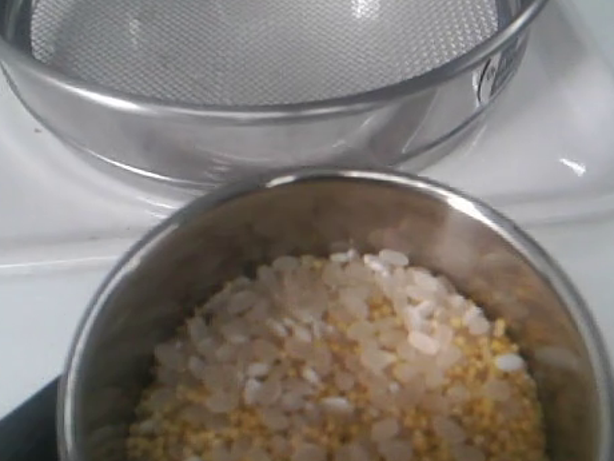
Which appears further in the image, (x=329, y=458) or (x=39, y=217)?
(x=39, y=217)

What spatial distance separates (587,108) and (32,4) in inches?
8.51

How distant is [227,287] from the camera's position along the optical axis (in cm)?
10.7

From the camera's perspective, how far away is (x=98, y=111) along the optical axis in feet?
0.600

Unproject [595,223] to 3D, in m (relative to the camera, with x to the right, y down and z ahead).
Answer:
(0.092, -0.002, 0.208)

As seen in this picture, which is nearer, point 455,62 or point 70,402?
point 70,402

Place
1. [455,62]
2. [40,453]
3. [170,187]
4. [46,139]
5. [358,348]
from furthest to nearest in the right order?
[46,139] → [170,187] → [455,62] → [358,348] → [40,453]

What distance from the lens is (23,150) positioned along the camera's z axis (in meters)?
0.231

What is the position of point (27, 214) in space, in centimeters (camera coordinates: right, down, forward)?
(-9.0, -0.5, 21.4)

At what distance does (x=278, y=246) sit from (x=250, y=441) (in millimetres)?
32

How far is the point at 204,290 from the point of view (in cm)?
10.5

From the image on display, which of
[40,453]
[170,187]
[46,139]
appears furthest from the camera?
[46,139]

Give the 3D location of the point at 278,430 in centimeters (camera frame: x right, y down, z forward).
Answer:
(-0.4, 2.6, 8.7)

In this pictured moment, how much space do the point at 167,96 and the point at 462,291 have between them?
0.172m

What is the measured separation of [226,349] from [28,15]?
21.0 centimetres

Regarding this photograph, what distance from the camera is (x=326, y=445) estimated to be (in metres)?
0.084

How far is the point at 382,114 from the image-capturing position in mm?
182

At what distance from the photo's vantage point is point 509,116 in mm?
240

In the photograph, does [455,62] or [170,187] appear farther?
[170,187]

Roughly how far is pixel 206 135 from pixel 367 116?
4.5 centimetres

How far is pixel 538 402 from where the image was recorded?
0.089m

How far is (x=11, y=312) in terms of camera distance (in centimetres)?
19.3

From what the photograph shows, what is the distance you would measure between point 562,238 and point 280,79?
117 millimetres
